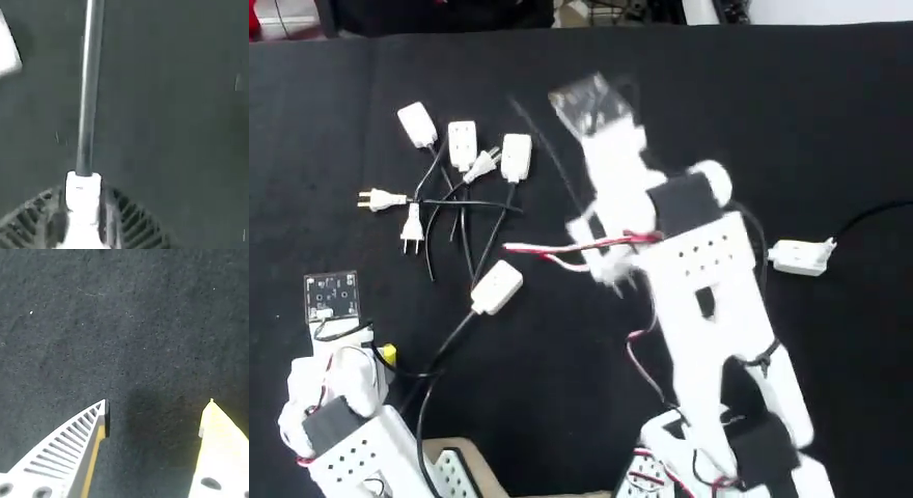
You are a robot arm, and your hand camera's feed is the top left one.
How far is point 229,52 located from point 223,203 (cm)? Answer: roughly 10.0 cm
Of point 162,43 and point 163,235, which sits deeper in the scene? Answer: point 162,43
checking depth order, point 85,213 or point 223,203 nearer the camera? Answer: point 85,213
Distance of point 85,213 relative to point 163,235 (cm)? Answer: roughly 2.7 cm
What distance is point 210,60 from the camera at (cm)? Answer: roughly 25.1 cm
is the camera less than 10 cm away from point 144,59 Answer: no
